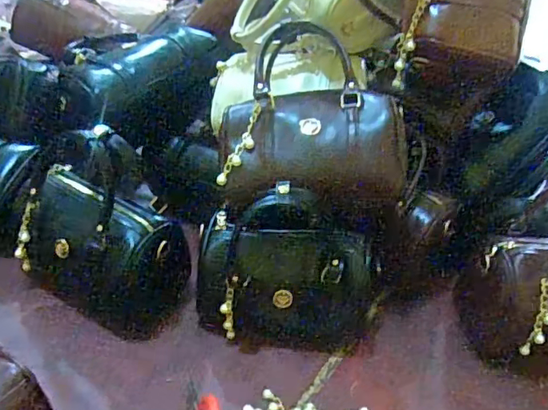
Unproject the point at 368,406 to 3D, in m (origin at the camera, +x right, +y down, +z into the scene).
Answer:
(0.114, 0.243, 0.641)

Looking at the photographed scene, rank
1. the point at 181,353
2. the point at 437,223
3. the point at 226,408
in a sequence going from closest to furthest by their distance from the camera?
1. the point at 226,408
2. the point at 181,353
3. the point at 437,223

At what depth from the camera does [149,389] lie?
2.038 ft

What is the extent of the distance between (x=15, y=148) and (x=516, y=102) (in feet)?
2.420

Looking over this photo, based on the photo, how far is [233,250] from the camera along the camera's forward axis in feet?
2.155

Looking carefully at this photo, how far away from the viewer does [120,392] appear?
2.018ft

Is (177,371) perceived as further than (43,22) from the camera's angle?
No

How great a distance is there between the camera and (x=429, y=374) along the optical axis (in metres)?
0.685

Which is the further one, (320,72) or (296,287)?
(320,72)

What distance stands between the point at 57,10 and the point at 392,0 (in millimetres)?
706

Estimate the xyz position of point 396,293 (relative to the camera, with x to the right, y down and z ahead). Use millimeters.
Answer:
(167, 121, 725)

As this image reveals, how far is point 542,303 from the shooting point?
65.0 centimetres

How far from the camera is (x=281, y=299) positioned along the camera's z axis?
655mm

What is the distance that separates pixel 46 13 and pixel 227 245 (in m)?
0.714

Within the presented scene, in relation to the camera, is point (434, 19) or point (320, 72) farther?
point (320, 72)

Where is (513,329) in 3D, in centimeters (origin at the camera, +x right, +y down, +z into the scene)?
(30.9, 16.0, 68.4)

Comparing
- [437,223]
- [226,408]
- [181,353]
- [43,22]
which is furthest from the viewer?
[43,22]

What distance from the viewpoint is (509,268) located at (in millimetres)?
677

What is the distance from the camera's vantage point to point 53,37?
1.085m

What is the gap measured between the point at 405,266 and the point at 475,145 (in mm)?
199

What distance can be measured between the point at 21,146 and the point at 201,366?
1.410 feet

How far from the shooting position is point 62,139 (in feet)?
2.633

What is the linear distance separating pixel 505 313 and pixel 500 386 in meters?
0.092
